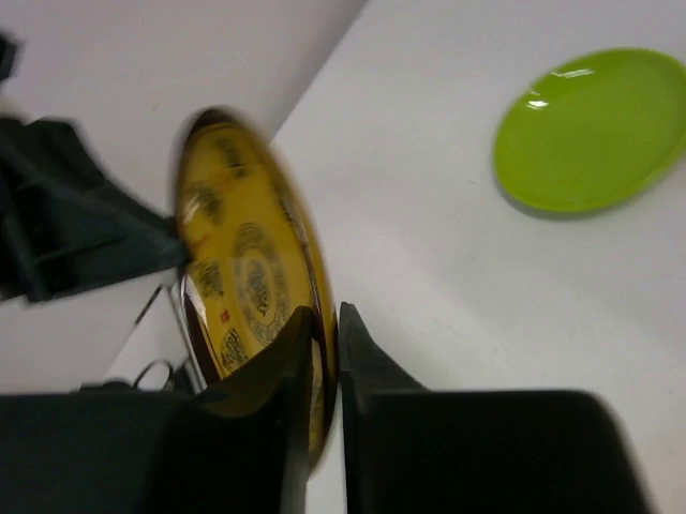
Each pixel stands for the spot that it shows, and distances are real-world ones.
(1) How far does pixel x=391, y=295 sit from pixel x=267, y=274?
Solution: Looks like 273 mm.
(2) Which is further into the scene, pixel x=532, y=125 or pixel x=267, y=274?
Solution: Pixel x=532, y=125 is farther.
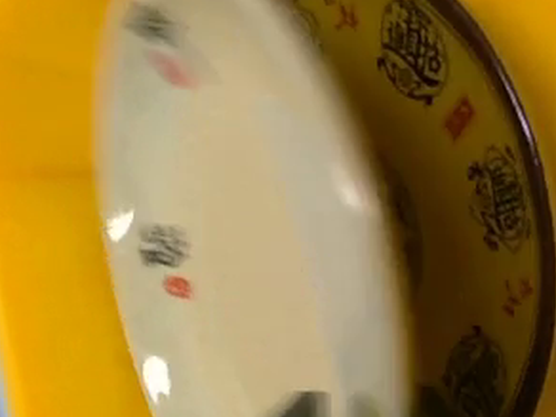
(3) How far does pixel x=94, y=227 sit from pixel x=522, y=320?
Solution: Looks like 155 mm.
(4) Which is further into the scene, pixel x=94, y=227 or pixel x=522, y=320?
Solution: Pixel x=94, y=227 is farther.
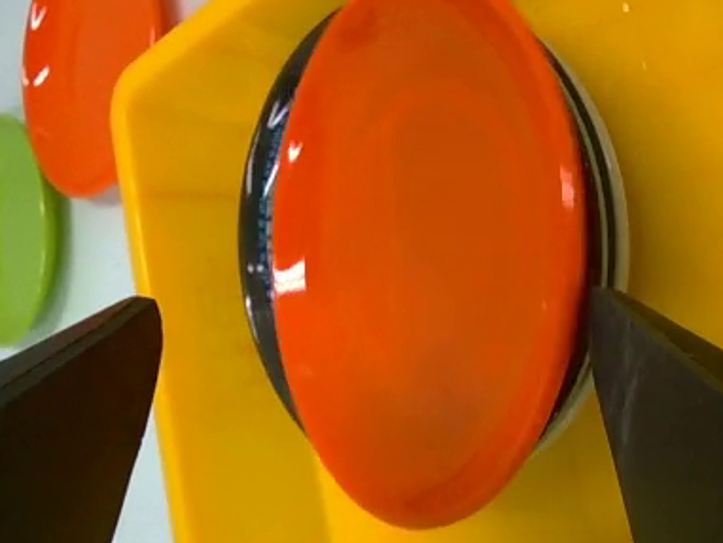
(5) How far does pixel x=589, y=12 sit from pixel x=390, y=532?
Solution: Looks like 193 mm.
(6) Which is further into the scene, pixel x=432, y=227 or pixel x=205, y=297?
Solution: Pixel x=205, y=297 is farther.
